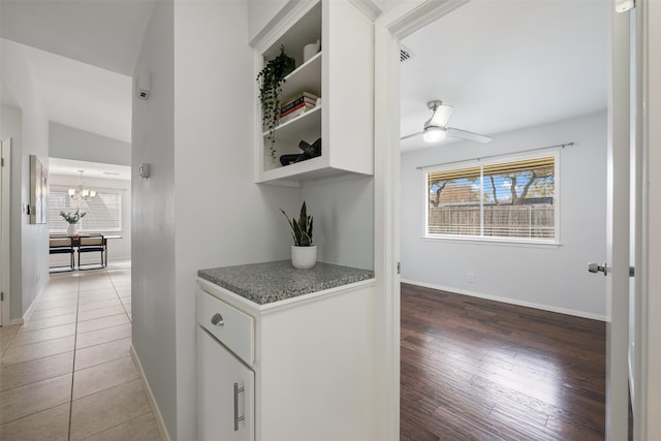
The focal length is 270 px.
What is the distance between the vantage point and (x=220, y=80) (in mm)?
1399

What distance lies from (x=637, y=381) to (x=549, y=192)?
370cm

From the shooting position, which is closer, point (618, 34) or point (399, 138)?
point (618, 34)

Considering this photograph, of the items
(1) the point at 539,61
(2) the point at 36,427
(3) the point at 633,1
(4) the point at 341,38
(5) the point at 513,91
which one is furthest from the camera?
(5) the point at 513,91

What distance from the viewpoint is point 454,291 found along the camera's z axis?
4277mm

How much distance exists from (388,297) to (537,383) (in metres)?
1.59

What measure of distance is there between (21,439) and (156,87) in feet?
6.56

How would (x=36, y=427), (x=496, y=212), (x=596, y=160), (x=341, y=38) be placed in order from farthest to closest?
1. (x=496, y=212)
2. (x=596, y=160)
3. (x=36, y=427)
4. (x=341, y=38)

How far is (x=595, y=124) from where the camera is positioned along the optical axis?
315cm

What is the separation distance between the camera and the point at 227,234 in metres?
1.41

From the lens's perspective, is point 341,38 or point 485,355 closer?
point 341,38

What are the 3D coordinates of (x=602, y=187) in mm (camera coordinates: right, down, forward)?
(3111, -378, 3111)

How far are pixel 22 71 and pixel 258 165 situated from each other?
328cm

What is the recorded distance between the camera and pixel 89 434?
1.46m

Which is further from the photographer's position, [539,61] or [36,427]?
[539,61]

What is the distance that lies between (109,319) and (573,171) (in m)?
5.70

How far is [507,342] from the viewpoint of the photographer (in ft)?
8.48

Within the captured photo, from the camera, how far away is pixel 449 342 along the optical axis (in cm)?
256

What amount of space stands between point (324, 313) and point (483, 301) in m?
3.64

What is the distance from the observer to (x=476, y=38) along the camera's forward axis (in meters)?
1.89

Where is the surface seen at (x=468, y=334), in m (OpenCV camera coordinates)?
(1.40, 1.15, 2.76)

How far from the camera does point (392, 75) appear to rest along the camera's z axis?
1283 millimetres

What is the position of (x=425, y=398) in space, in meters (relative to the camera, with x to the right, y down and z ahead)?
(0.61, 1.14, 1.74)
